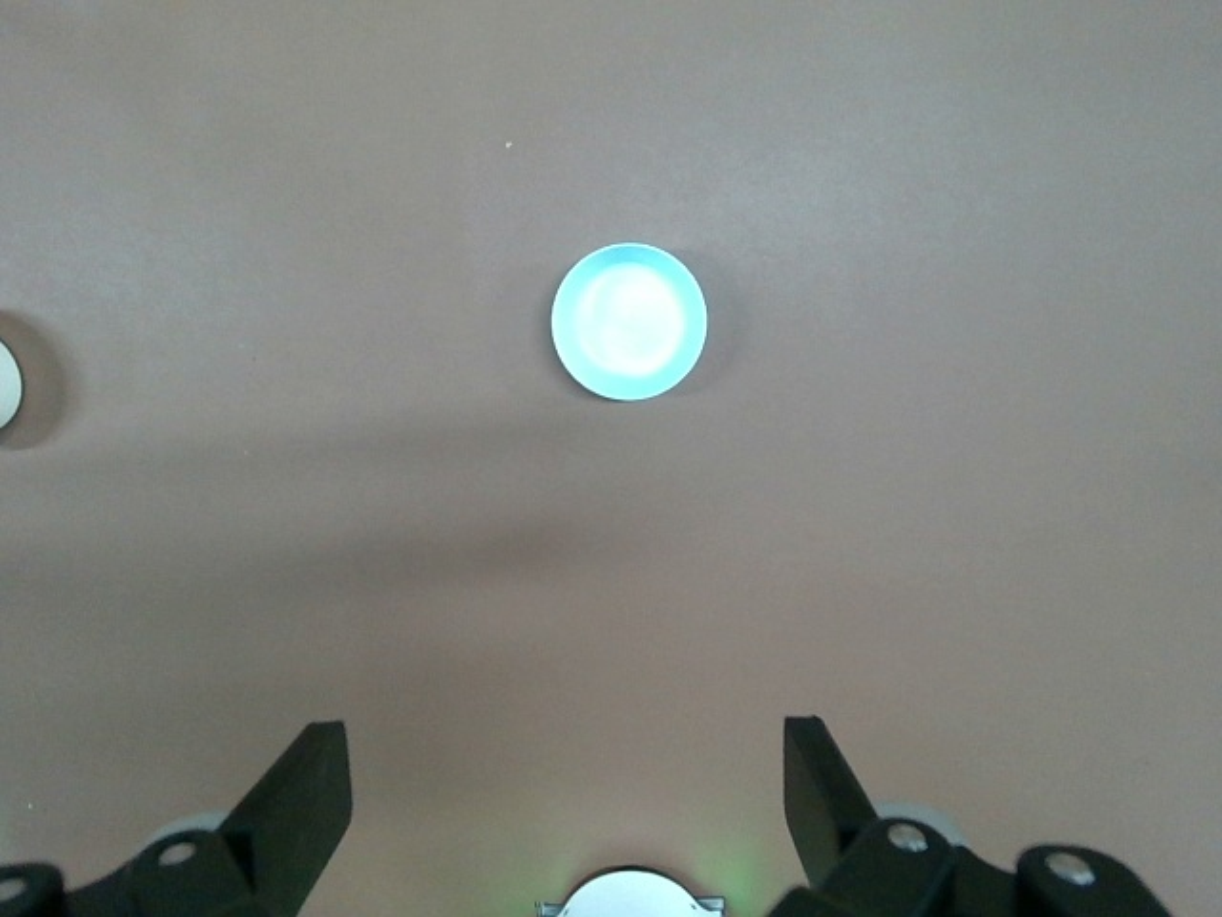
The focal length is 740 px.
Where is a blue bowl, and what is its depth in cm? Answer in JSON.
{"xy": [629, 321], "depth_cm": 60.7}
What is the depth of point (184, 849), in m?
0.104
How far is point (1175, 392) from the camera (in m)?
0.609
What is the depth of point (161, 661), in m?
0.699
